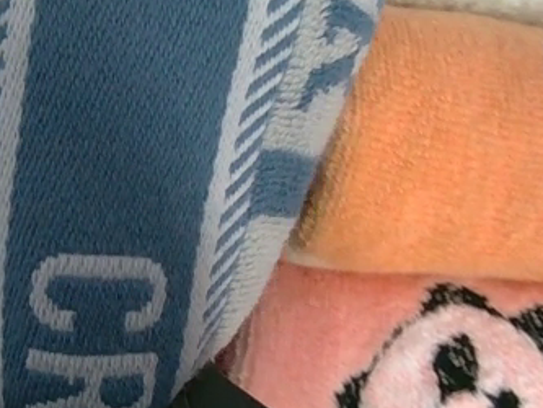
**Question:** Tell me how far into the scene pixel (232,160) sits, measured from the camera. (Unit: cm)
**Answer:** roughly 8.7 cm

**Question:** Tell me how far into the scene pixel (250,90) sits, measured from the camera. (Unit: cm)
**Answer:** roughly 8.6 cm

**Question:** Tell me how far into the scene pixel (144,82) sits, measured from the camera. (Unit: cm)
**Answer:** roughly 8.0 cm

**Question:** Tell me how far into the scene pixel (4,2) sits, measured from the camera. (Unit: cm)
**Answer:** roughly 7.4 cm

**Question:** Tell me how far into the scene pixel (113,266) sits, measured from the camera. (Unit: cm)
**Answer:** roughly 8.4 cm

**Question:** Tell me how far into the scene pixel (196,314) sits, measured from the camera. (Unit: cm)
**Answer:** roughly 9.1 cm

